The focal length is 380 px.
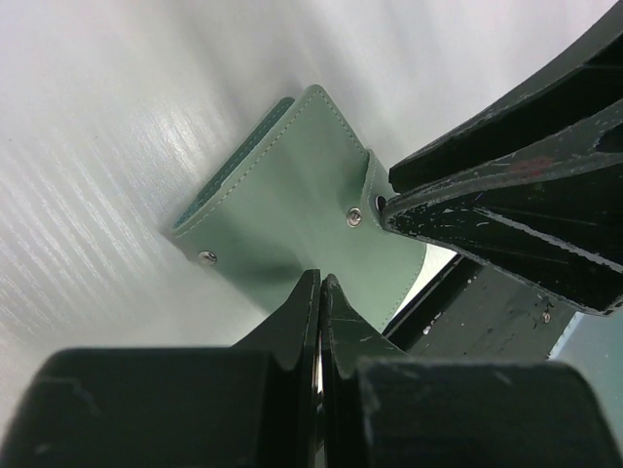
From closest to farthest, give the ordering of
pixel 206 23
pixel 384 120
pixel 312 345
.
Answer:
pixel 312 345 < pixel 206 23 < pixel 384 120

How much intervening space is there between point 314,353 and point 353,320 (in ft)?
0.062

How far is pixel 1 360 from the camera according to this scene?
116 millimetres

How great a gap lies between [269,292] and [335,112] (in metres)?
0.077

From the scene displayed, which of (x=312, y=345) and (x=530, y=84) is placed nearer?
(x=312, y=345)

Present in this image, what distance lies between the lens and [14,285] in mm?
116

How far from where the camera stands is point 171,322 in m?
0.143

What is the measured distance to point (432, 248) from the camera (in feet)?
0.727

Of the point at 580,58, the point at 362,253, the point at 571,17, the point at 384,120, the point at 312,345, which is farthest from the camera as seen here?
the point at 571,17

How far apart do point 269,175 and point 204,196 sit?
2.5 cm

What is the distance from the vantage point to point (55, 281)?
0.121 meters

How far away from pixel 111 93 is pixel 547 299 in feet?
1.009

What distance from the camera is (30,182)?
0.115 m

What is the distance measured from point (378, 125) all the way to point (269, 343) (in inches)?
5.49

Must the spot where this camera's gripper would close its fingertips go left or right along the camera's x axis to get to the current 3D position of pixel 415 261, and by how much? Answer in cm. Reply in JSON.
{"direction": "right", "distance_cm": 4.8}

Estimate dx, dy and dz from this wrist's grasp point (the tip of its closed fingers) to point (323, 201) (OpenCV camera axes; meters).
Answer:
(0.002, -0.033, 0.006)

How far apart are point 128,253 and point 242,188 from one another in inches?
1.82

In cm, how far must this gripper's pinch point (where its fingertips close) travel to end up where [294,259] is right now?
1.4

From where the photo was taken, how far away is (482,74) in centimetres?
23.1

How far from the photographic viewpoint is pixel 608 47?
4.12 inches

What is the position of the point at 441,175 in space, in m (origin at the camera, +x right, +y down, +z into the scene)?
(0.050, -0.024, 0.151)

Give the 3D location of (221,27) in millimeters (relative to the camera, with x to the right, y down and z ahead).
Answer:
(-36, -78, 142)

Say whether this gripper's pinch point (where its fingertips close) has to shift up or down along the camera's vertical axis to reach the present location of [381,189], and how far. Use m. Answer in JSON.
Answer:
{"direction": "up", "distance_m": 0.039}

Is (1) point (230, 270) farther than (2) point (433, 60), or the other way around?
(2) point (433, 60)

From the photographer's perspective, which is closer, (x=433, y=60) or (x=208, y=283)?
(x=208, y=283)

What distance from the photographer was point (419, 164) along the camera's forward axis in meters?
0.151

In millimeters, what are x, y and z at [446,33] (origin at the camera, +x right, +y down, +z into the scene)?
(72, -112, 209)
